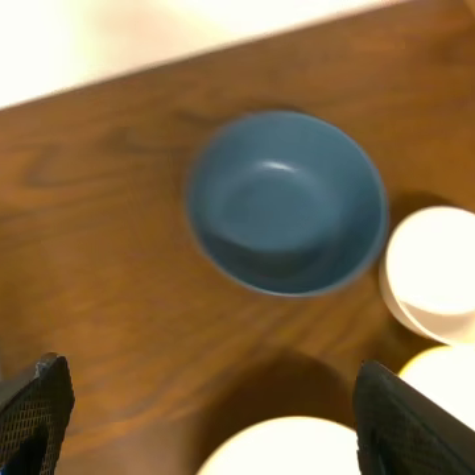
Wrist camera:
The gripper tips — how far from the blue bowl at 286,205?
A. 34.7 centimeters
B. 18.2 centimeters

A.

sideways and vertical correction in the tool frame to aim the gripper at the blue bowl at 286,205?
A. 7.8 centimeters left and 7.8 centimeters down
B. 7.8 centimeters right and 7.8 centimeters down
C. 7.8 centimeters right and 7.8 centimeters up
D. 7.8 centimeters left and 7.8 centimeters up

B.

